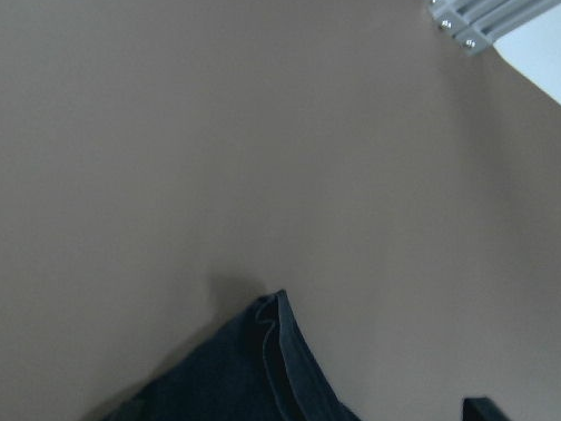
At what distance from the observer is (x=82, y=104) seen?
32.1cm

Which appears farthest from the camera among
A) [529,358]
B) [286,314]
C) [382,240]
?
[529,358]

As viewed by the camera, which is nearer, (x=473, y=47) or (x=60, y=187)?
(x=60, y=187)

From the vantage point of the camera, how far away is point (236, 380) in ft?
0.981

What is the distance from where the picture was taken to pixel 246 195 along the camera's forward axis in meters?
0.366

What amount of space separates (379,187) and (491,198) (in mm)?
148

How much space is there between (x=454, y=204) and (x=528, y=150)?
0.543 ft

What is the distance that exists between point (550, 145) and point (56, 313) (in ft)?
1.906

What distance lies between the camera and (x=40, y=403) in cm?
24.8

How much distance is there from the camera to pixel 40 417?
24.6 cm

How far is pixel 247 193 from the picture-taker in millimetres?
368

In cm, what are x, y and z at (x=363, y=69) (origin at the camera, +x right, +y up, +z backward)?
(7.6, 13.0, -48.4)

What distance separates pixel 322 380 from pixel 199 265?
0.107 metres

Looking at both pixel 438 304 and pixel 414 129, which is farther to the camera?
pixel 414 129

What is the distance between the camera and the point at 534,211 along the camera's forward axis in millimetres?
553

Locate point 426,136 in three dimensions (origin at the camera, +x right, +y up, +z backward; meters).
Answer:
(0.139, 0.071, -0.501)

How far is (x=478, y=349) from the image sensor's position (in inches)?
17.19

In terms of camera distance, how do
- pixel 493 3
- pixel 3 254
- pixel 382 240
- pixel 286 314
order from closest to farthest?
pixel 3 254 < pixel 286 314 < pixel 382 240 < pixel 493 3

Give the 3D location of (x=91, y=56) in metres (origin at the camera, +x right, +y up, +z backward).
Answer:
(-0.123, 0.101, -0.337)

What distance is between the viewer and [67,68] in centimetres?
32.4

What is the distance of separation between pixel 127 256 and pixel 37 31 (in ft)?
0.505

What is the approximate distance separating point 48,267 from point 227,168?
141 millimetres
